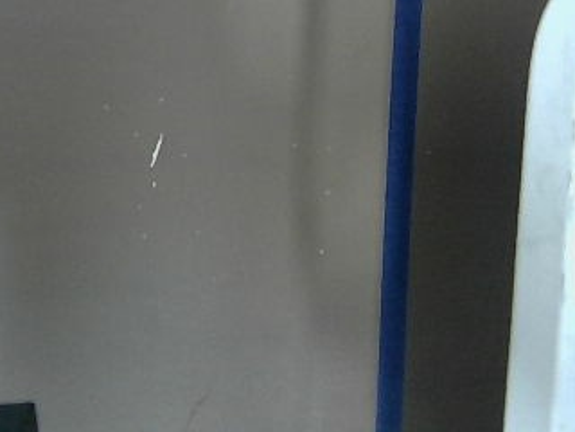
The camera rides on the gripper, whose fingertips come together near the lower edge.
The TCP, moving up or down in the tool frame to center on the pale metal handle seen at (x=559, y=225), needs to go 4 cm up.
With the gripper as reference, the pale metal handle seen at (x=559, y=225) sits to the right.
